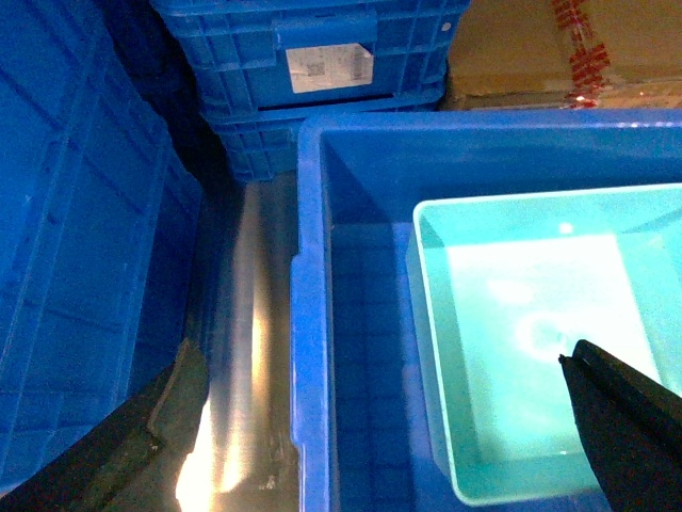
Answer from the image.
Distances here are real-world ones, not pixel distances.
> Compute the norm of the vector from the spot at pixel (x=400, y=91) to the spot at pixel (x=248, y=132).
approximately 20 cm
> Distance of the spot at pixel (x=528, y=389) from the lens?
approximately 43 cm
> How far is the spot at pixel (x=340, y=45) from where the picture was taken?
approximately 43 cm
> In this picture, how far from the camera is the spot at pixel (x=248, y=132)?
approximately 55 cm
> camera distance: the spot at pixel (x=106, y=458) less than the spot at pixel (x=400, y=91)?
yes
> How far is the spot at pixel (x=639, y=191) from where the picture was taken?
approximately 38 cm
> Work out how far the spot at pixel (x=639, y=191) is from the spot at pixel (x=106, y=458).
approximately 44 cm
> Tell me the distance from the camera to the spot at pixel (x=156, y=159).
approximately 50 cm
